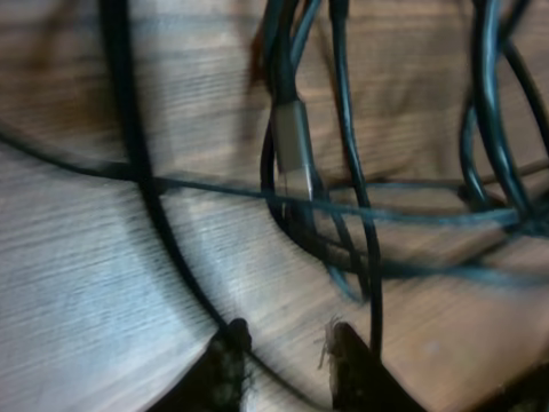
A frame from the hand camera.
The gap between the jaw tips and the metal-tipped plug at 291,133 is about 75 mm.
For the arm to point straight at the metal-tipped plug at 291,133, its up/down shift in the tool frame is 36 mm up.
